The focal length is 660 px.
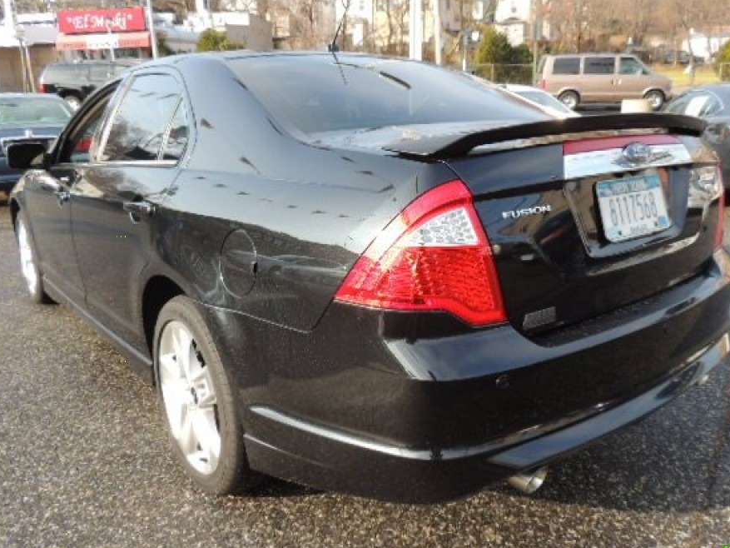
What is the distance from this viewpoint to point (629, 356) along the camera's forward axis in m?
1.98

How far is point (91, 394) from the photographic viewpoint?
3.27 meters

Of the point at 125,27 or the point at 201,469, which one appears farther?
the point at 125,27

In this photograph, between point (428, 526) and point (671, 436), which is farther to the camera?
point (671, 436)

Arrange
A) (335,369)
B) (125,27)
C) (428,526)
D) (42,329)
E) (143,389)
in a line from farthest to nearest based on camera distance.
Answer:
(125,27) → (42,329) → (143,389) → (428,526) → (335,369)

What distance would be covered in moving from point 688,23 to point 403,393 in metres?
54.7

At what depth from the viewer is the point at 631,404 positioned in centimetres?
202

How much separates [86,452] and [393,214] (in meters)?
1.85

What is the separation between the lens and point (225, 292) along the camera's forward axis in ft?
6.84

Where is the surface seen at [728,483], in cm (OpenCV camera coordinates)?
(131, 76, 236)

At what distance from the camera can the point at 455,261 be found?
1.67 m

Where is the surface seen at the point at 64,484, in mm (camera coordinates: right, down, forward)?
(-1137, 795, 2523)

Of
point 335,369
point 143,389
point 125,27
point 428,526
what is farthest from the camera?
point 125,27

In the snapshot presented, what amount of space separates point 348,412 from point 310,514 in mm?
673

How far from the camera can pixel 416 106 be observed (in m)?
2.58

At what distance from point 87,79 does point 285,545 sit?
2606cm

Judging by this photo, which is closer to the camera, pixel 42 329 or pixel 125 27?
pixel 42 329

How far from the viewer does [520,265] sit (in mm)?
1732

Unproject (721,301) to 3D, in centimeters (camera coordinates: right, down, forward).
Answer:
(128, 10, 235)

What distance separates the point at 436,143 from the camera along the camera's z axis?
1.78m

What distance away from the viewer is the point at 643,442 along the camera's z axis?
2.64 meters

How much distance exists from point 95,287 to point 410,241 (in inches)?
83.5

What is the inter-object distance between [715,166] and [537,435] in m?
1.30
